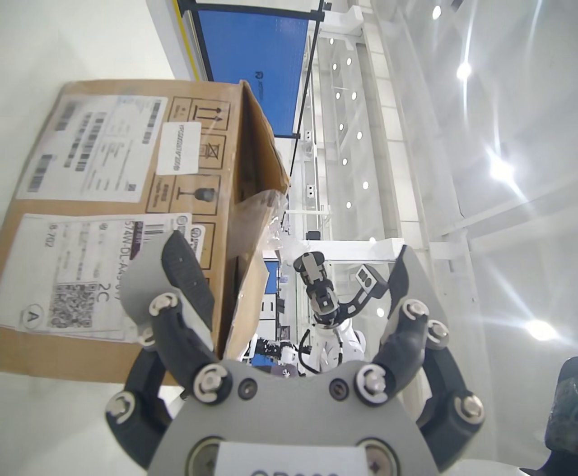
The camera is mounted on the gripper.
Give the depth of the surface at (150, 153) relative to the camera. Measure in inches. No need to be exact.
It's roughly 6 in from the lens.
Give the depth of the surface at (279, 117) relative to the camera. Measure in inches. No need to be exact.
It's roughly 107 in from the lens.
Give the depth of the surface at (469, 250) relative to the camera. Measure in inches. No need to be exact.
It's roughly 171 in from the lens.
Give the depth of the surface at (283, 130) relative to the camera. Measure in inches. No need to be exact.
It's roughly 115 in from the lens.
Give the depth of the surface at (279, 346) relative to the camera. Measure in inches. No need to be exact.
It's roughly 87 in from the lens.
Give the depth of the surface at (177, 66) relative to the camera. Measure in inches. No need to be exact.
It's roughly 66 in from the lens.
